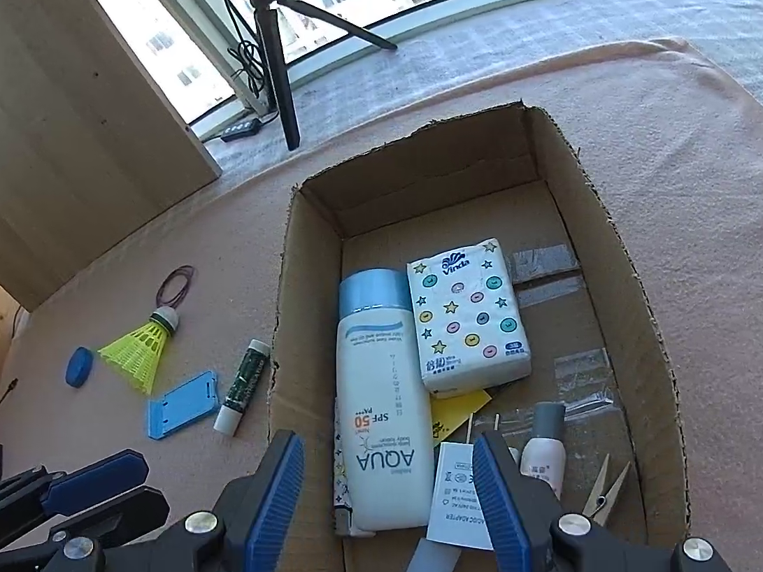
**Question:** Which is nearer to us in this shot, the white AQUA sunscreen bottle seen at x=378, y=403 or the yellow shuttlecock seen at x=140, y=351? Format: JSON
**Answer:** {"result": "white AQUA sunscreen bottle"}

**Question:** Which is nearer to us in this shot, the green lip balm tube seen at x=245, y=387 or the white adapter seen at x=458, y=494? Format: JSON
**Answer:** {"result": "white adapter"}

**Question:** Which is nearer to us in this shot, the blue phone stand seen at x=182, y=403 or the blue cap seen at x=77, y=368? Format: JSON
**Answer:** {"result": "blue phone stand"}

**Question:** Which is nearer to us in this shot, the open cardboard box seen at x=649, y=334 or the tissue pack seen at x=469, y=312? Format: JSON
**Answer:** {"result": "open cardboard box"}

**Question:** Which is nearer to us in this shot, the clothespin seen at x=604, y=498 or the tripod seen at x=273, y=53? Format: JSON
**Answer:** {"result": "clothespin"}

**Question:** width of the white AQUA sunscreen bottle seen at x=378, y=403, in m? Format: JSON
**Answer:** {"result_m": 0.046}

